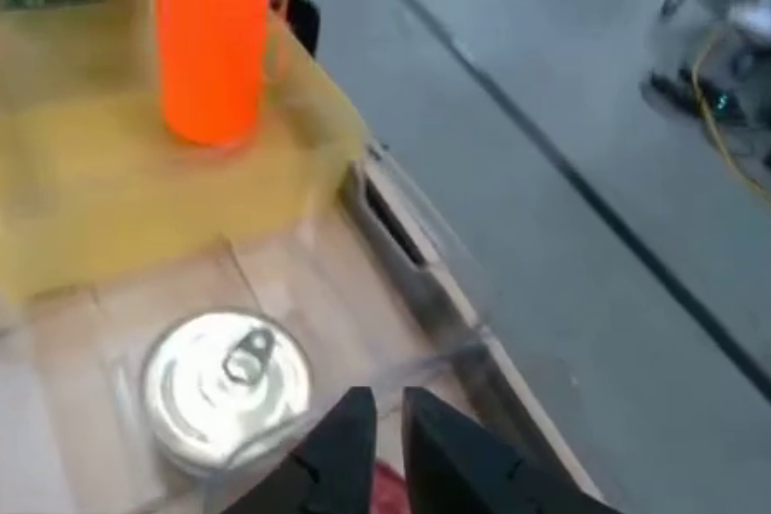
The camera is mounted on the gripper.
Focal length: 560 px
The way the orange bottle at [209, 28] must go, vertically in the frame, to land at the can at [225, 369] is down.
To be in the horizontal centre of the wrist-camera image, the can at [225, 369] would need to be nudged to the right.
